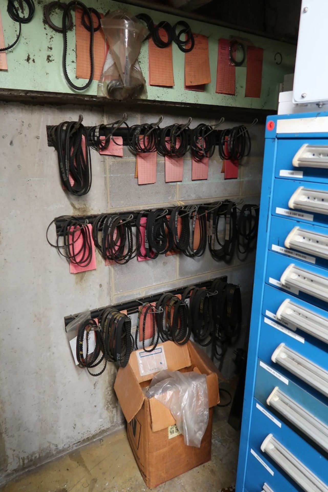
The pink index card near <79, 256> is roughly 0.4 ft across.
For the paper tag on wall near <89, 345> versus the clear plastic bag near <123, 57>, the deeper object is the paper tag on wall.
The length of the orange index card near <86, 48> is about 0.8 ft.
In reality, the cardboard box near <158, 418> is 1.3 ft wide.
